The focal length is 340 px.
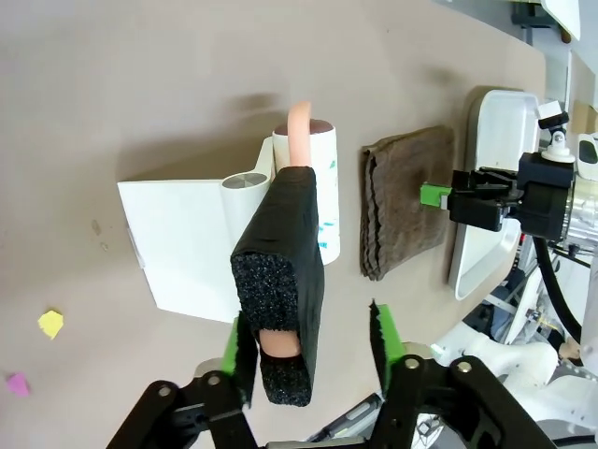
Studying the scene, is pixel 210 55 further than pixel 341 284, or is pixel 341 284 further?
pixel 341 284

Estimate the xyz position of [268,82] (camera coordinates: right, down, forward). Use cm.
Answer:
(-2.7, -11.9, 23.3)

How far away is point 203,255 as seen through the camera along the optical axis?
200mm

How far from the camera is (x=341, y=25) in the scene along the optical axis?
24.8 centimetres

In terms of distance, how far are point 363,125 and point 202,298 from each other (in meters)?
0.21

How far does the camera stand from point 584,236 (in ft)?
0.77

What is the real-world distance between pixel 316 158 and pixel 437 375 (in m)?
0.15

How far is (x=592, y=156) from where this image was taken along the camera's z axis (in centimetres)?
23.3

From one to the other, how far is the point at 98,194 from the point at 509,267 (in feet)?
3.13

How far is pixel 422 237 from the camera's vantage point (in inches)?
16.74

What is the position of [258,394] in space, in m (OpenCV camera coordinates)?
(-0.054, 0.175, 0.360)

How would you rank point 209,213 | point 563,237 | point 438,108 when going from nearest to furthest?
point 209,213 < point 563,237 < point 438,108

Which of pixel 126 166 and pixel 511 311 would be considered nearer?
pixel 126 166

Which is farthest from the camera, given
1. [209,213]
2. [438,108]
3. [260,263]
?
[438,108]

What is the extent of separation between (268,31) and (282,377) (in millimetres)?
227

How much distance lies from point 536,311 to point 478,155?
2.13 m

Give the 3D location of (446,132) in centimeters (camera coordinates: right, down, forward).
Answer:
(17.6, -13.7, 38.3)

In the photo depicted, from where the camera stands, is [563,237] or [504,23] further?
[504,23]

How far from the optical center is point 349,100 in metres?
0.28

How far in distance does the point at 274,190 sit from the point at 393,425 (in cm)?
10.4

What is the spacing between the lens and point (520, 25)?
7.704 ft

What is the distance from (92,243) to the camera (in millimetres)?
197

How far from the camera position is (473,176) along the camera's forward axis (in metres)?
0.36
